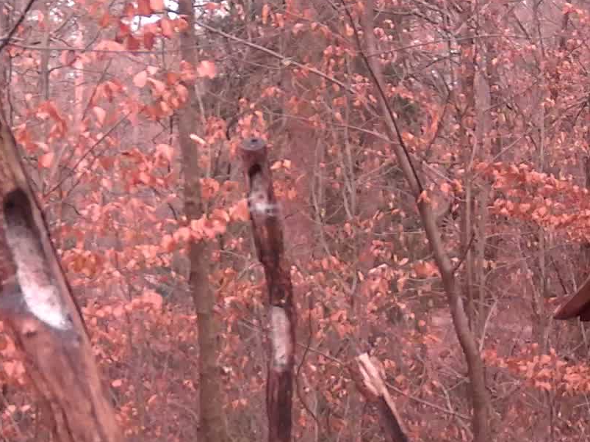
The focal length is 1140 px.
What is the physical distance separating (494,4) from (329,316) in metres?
3.19

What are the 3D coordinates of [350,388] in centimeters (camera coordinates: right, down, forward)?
(54, 168, 1159)

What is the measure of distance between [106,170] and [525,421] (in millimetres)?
6445

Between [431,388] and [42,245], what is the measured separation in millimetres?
9781

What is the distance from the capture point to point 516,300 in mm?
12428

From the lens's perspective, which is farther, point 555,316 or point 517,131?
point 517,131

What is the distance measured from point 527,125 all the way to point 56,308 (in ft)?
29.6

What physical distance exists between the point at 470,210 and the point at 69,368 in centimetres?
719

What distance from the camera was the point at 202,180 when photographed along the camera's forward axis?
8.63m

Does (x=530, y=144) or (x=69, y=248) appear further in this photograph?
(x=530, y=144)

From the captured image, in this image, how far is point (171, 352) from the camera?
12.2 metres

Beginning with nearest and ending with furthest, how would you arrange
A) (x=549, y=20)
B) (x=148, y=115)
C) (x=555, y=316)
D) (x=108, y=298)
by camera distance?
(x=555, y=316) < (x=148, y=115) < (x=108, y=298) < (x=549, y=20)

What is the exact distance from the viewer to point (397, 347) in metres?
11.9

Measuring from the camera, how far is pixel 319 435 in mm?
11910

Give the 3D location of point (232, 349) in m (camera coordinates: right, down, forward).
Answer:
(-0.67, 1.38, 12.19)

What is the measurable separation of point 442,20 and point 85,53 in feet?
17.5

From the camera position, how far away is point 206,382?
33.3 ft

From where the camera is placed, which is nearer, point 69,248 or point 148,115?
point 148,115

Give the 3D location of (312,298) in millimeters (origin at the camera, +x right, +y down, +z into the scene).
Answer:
(163, 752, 11167)

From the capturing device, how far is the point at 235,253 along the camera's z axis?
11325mm

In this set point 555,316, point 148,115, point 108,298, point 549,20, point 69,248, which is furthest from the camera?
point 549,20

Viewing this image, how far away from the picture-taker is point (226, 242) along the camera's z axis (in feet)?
40.3

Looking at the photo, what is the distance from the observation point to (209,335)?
33.6 feet
